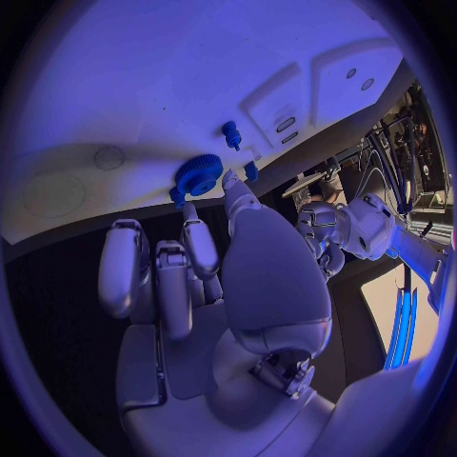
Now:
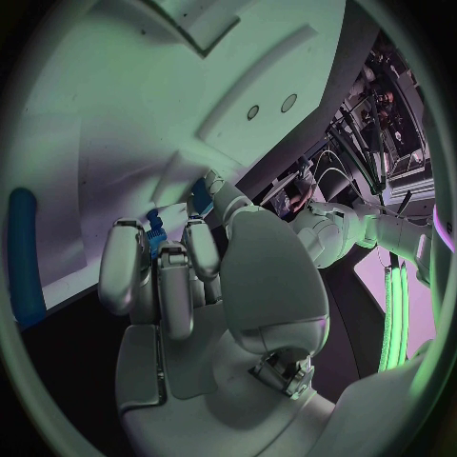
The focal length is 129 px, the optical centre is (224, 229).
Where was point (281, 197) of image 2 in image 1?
[303, 194]
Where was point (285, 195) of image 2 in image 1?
[308, 193]
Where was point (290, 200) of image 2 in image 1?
[312, 200]
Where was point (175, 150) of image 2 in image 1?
[292, 66]
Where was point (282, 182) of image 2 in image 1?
[307, 178]
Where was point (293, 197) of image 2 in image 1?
[315, 197]
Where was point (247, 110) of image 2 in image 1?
[346, 71]
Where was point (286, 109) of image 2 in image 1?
[361, 89]
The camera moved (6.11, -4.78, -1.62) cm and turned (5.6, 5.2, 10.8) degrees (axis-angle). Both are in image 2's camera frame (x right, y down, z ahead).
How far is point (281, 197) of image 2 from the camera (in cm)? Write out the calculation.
Same point in image 1: (303, 194)
Lens distortion: too large to triangulate
Estimated depth ≈ 163.8 cm
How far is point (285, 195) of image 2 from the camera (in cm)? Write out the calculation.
Same point in image 1: (308, 193)
Lens distortion: too large to triangulate
Estimated depth ≈ 160.5 cm
